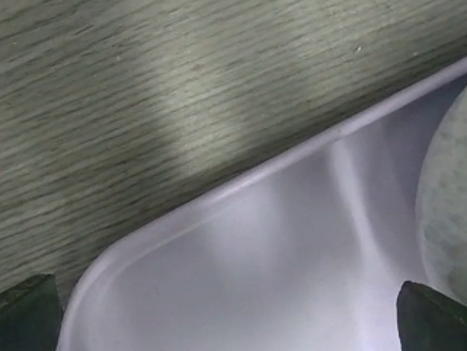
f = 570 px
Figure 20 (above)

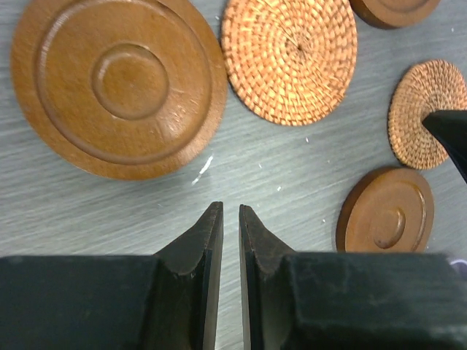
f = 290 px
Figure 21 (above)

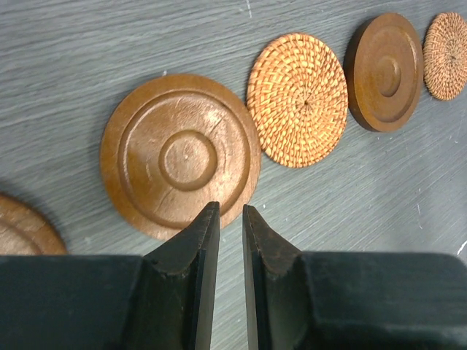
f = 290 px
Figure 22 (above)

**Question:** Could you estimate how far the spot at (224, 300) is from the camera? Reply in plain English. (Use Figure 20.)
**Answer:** The camera sees the spot at (224, 300) at a depth of 6.7 inches.

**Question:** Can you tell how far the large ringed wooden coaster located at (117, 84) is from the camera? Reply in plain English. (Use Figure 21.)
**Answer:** The camera's distance to the large ringed wooden coaster located at (117, 84) comes out to 6.1 inches.

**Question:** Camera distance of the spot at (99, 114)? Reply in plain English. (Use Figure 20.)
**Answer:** The z-distance from the camera to the spot at (99, 114) is 6.1 inches.

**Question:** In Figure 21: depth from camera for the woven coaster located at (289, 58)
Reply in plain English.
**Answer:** The distance from the camera to the woven coaster located at (289, 58) is 7.5 inches.

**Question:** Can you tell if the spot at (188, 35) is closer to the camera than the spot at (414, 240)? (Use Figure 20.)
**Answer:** yes

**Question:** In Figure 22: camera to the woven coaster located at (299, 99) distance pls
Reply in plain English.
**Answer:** The woven coaster located at (299, 99) sits 9.0 inches from the camera.

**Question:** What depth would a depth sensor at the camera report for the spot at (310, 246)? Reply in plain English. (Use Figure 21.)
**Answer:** The distance between the lens and the spot at (310, 246) is 9.3 inches.

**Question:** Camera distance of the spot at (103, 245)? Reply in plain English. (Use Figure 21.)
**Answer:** The spot at (103, 245) has a depth from the camera of 6.9 inches.

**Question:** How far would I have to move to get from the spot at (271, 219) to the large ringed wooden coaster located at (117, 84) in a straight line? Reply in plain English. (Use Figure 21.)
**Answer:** Going straight from the spot at (271, 219) to the large ringed wooden coaster located at (117, 84) covers 5.5 inches.

